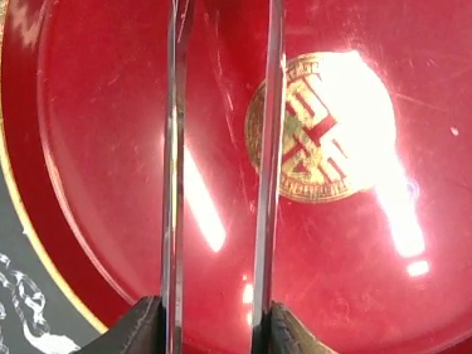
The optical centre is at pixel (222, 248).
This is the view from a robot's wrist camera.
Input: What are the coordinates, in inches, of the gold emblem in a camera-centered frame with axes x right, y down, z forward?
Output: (2.0, -2.9, 9.0)
